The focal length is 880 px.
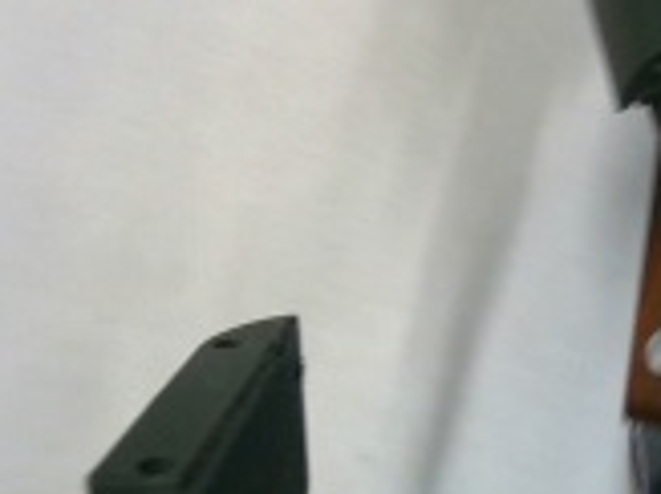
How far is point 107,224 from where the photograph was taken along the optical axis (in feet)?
0.593

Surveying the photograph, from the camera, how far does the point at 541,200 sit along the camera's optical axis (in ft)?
0.573

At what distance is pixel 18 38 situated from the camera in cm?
18.6

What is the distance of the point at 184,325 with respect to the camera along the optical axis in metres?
0.177

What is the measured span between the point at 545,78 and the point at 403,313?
56mm

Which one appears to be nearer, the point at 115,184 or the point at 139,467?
the point at 139,467

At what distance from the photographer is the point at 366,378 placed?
0.569 feet

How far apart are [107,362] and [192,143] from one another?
45 mm

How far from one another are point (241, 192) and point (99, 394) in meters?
0.048

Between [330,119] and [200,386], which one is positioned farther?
[330,119]

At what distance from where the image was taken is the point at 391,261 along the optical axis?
6.92 inches

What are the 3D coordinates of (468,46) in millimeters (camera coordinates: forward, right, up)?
(179, 28, 41)

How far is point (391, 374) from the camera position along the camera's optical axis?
6.81 inches

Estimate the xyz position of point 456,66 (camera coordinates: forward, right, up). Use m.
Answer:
(0.179, 0.026, 0.036)

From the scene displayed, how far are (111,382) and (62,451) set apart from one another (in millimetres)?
16

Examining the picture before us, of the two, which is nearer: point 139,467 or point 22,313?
point 139,467

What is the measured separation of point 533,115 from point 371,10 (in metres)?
0.039

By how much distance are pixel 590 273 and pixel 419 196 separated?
3.8 centimetres

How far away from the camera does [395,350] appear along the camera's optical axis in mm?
174

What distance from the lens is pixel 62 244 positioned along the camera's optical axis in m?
0.181

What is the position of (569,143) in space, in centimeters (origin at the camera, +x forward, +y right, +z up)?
(17.6, 4.9, 2.1)
